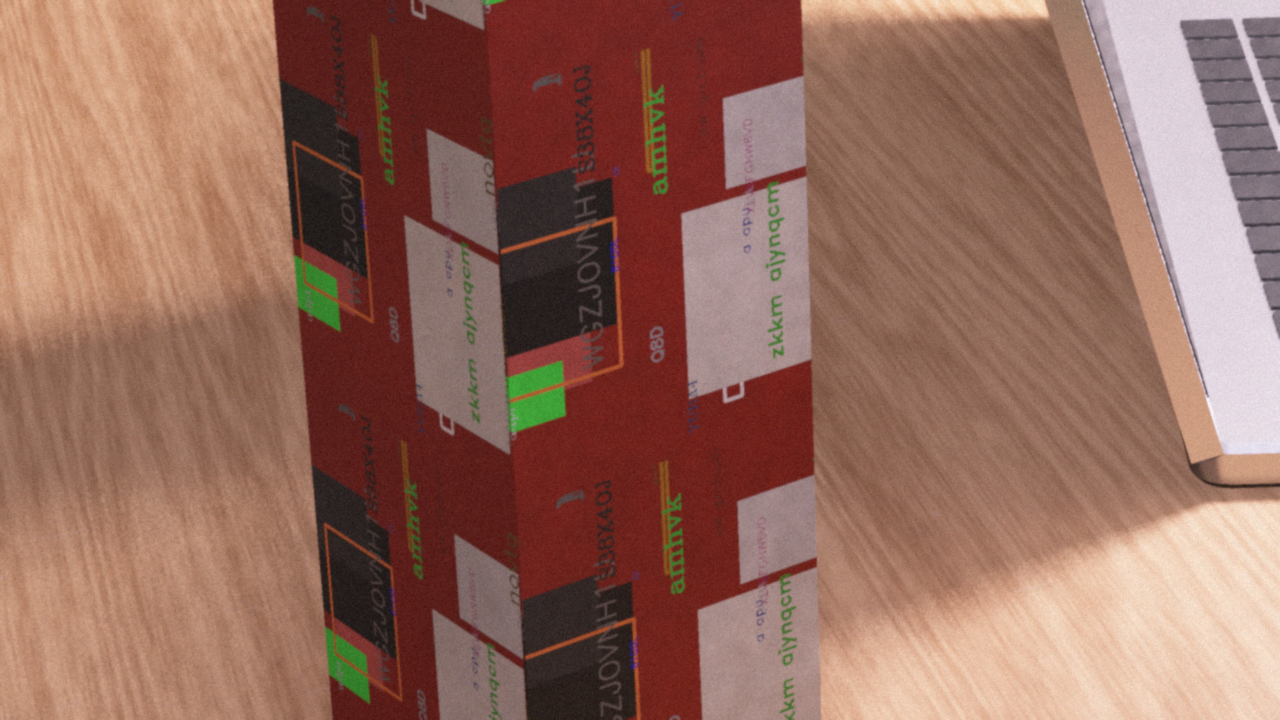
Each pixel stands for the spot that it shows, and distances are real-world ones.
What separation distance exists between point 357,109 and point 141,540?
0.829 feet

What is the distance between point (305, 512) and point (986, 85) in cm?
33.7

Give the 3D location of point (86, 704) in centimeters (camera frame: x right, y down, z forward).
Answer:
(-12.2, 7.6, 87.9)

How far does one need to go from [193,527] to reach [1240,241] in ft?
0.969

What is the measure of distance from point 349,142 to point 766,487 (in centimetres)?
10.1

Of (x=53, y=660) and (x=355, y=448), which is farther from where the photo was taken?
(x=53, y=660)

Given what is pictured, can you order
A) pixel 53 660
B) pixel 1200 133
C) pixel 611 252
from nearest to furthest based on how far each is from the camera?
1. pixel 611 252
2. pixel 53 660
3. pixel 1200 133

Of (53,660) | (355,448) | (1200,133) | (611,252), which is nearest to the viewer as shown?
(611,252)

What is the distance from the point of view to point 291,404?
1.022 meters

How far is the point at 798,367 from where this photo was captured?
745 millimetres

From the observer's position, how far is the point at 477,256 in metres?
0.704

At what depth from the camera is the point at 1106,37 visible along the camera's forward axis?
41.95 inches

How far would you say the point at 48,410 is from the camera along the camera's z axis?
40.35 inches

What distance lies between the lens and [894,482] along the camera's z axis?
0.965 meters

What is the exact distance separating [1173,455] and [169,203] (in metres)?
0.330

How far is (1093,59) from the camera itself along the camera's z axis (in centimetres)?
90.9

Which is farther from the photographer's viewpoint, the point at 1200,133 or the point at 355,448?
the point at 1200,133

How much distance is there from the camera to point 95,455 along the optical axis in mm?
998

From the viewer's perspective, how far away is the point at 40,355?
3.471 ft

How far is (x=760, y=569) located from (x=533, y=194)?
99 millimetres

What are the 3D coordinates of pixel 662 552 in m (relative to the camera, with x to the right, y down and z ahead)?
(0.004, 0.036, 0.740)

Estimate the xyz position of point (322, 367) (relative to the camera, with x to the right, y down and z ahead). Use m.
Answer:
(-0.061, 0.001, 0.766)
